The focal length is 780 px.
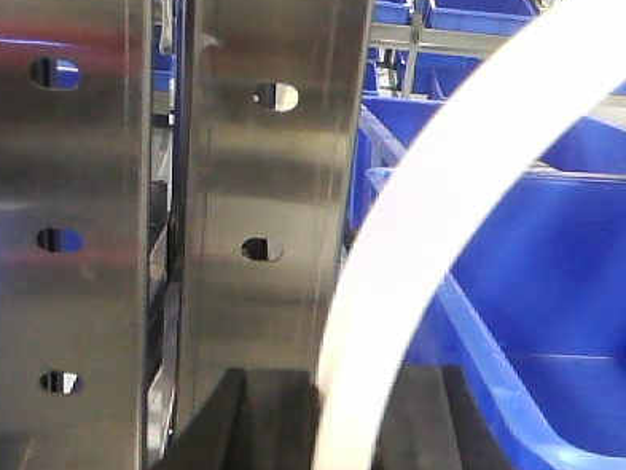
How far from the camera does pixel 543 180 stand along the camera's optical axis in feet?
2.113

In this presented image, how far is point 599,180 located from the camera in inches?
25.45

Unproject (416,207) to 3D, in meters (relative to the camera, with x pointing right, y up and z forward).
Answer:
(0.013, 0.003, 0.099)

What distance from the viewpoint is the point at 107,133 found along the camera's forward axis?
0.202 metres

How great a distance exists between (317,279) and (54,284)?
86mm

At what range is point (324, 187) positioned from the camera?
243 millimetres

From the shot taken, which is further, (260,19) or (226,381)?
(260,19)

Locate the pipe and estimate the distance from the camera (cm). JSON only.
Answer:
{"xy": [473, 153], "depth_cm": 9.6}

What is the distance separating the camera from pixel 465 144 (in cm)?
9.6

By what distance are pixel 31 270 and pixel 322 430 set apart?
0.169 metres

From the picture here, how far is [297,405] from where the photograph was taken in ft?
0.344

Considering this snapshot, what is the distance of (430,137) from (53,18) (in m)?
0.128

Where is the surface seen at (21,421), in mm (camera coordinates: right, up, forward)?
(-96, -61, 267)

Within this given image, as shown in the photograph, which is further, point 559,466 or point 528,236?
point 528,236

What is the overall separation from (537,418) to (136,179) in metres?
0.158

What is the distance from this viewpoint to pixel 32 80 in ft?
0.675

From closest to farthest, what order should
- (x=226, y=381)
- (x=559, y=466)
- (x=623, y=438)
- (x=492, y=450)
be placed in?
(x=492, y=450), (x=226, y=381), (x=559, y=466), (x=623, y=438)

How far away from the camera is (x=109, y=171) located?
20.6 cm
